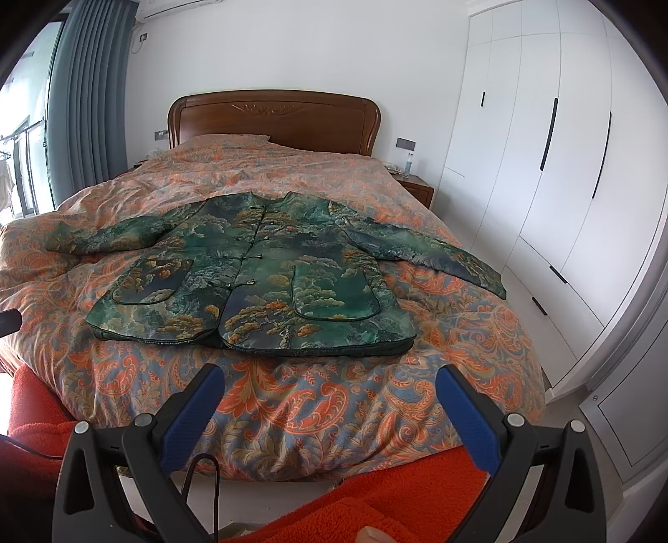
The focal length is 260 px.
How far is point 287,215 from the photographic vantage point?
70.2 cm

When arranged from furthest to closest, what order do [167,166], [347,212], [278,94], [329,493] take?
[278,94] → [167,166] → [347,212] → [329,493]

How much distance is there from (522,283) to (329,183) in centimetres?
131.1

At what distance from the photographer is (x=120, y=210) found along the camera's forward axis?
0.66 metres

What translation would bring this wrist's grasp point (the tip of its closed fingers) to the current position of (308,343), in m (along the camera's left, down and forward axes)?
(0.028, 0.039, 0.214)

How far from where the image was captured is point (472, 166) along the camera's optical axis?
1774 mm

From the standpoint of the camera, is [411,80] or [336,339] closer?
[336,339]

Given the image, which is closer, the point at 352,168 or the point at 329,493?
the point at 329,493

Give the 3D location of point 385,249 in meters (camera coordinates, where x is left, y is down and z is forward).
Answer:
(-0.135, -0.092, 0.598)

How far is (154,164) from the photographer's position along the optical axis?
4.123 ft

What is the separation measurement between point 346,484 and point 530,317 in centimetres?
151.4

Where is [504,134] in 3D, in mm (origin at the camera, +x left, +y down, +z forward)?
(-1322, -1153, 1332)

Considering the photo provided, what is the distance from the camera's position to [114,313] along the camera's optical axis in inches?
12.86

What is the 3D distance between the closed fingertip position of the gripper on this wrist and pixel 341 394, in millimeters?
211

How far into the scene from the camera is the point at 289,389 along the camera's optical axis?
0.33 m

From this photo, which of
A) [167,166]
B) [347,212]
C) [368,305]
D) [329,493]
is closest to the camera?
[329,493]

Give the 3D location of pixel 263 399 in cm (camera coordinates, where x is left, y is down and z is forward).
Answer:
(8.7, 14.9, 31.6)

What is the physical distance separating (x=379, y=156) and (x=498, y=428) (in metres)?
2.42

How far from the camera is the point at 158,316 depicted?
33.8 cm

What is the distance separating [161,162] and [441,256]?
5.570ft

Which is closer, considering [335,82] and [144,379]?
[144,379]

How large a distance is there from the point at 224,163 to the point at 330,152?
2.800ft

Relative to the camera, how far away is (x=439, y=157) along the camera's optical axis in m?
2.11

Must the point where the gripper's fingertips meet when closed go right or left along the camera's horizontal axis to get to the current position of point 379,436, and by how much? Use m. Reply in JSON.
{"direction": "right", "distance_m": 0.062}

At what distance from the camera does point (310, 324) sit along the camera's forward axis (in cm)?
37.3

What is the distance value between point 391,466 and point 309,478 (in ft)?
0.42

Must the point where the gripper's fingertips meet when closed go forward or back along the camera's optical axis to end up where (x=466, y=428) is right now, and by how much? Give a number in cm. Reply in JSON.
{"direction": "back", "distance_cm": 4.9}
